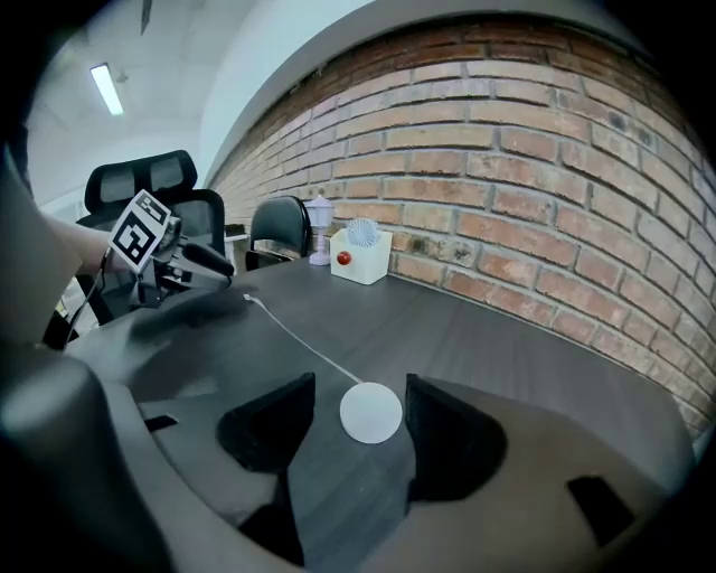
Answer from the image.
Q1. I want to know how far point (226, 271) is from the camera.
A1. approx. 262 millimetres

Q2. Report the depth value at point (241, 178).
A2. approx. 947 millimetres

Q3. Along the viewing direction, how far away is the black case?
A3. I can't tell, because I don't see any black case.

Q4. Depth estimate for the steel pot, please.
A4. The camera can't see the steel pot from here.

